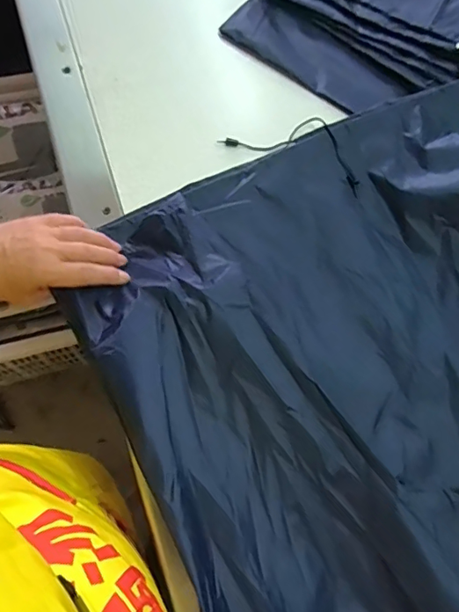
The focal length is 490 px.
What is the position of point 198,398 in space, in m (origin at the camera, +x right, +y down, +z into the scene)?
(-0.027, 0.079, 0.418)

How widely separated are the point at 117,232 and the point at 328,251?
0.22 metres

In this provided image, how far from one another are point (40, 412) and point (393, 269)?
976mm

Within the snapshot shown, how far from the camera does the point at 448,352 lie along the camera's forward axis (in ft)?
1.57

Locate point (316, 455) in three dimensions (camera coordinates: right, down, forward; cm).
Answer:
(7.3, 12.6, 41.7)

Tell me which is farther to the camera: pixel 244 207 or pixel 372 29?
pixel 372 29

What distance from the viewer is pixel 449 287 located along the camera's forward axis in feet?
1.66

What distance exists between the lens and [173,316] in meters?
0.43

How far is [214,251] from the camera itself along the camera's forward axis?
0.46 meters

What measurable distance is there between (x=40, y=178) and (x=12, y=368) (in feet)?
1.30

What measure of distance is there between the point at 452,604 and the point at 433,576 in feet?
0.07

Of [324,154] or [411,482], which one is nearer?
[411,482]

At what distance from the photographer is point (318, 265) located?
51.0 centimetres

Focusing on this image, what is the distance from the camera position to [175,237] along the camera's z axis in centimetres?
47.6

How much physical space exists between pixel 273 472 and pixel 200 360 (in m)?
0.11

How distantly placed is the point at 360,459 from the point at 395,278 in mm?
195

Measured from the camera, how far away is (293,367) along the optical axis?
0.45 metres

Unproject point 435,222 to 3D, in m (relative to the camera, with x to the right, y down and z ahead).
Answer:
(0.217, -0.088, 0.518)

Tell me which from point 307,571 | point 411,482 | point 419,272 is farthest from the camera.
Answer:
point 419,272

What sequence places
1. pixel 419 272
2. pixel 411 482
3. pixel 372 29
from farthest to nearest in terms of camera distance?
pixel 372 29, pixel 419 272, pixel 411 482

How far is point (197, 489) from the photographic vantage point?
388 mm

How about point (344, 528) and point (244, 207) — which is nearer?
point (344, 528)

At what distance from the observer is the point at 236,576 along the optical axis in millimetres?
375
